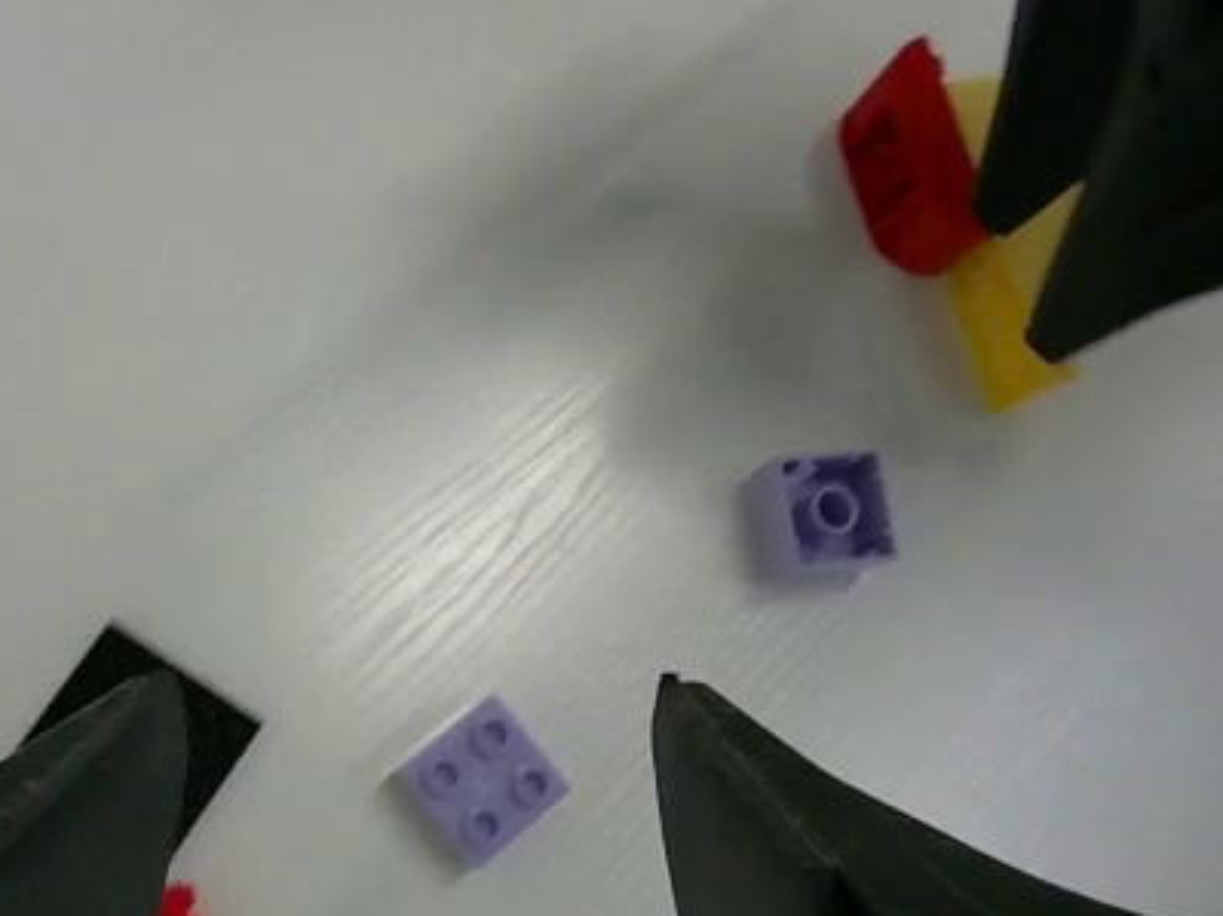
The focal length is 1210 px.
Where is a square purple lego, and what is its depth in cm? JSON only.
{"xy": [479, 782], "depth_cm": 30.0}
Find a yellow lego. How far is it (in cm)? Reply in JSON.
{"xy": [997, 283], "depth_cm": 34.8}
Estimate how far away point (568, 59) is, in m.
0.36
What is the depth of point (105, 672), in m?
0.31
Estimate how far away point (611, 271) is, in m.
0.35
